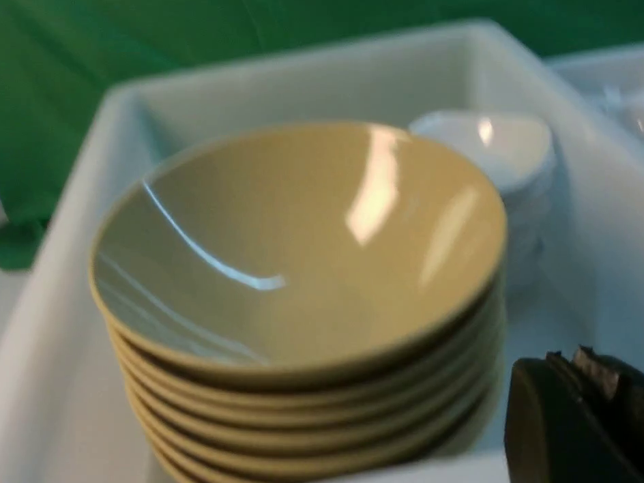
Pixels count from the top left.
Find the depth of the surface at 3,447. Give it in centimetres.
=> 28.0 centimetres
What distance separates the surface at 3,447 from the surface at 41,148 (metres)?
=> 0.521 metres
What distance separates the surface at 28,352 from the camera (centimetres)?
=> 32.4 centimetres
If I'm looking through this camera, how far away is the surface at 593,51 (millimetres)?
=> 700 millimetres
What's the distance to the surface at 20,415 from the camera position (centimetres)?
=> 29.7 centimetres
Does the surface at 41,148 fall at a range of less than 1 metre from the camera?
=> yes
